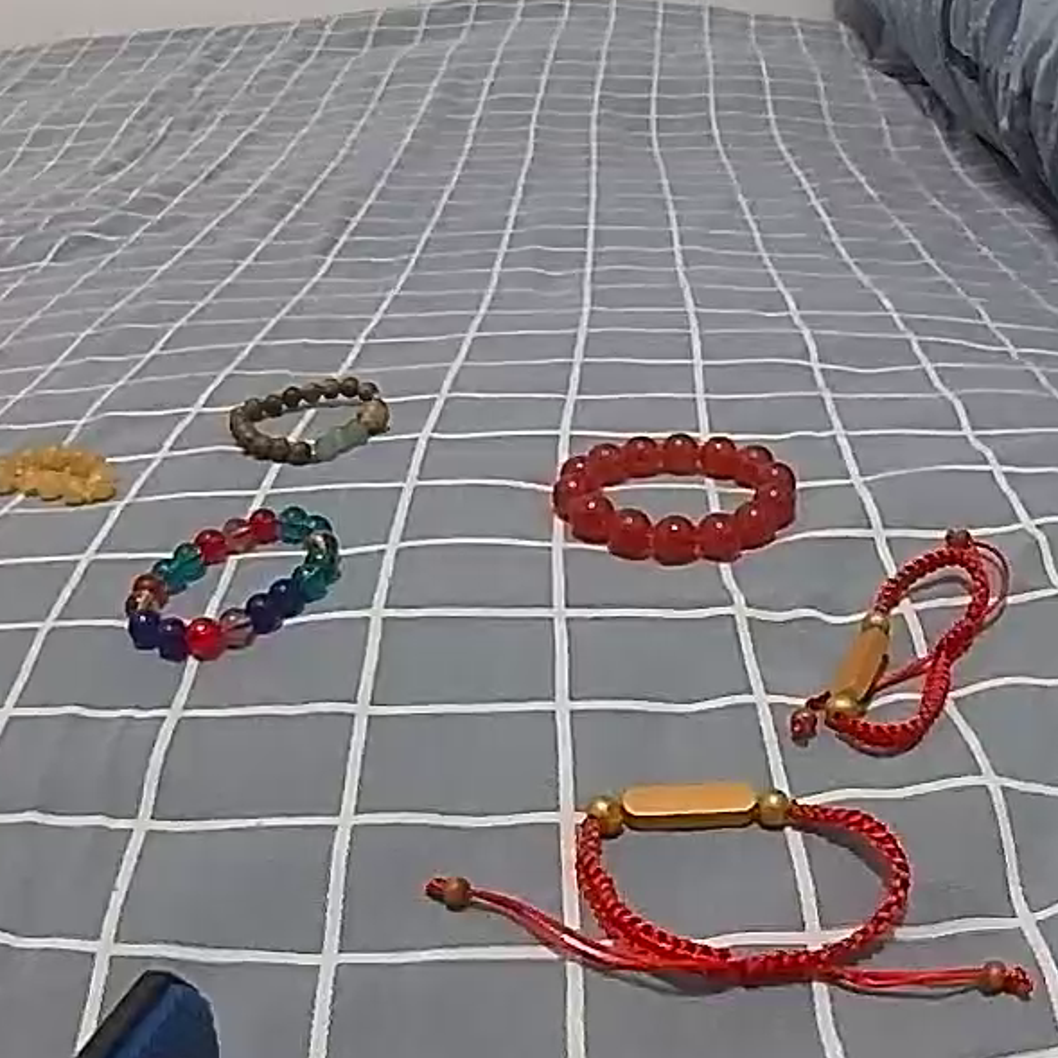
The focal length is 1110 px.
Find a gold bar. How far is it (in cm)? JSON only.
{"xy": [660, 803], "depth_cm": 24.2}
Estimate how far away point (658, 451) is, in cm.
36.9
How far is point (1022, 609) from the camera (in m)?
0.307
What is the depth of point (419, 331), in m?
0.474
